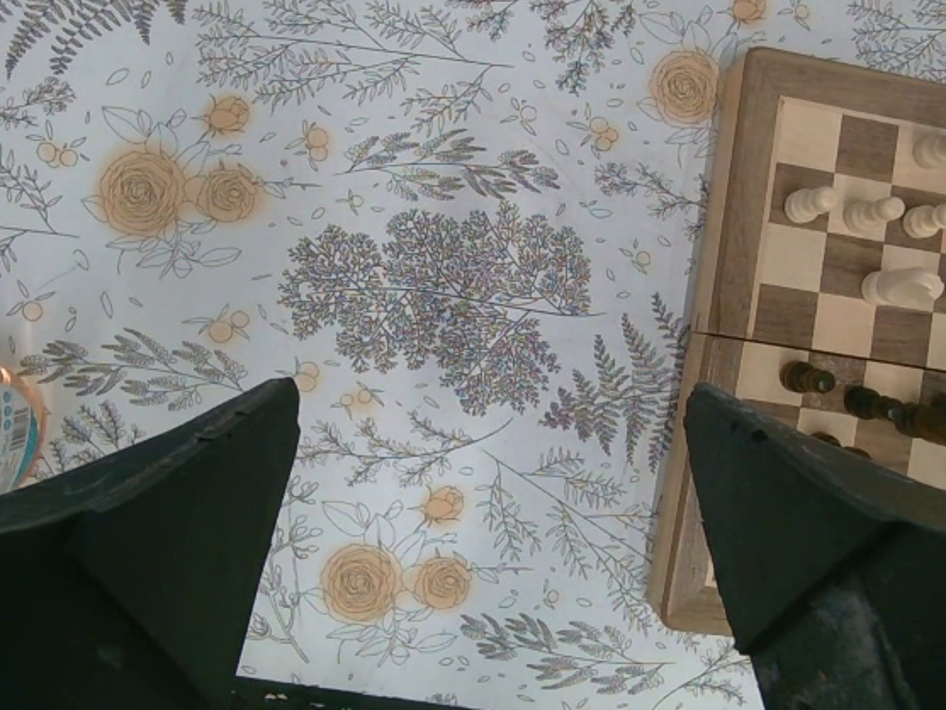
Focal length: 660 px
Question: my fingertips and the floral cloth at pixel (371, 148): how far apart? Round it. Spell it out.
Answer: Twenty-two centimetres

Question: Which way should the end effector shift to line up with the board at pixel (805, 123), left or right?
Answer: Right

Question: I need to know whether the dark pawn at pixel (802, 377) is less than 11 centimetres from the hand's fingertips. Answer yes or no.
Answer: No

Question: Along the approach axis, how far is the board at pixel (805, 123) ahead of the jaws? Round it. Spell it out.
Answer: Twenty centimetres

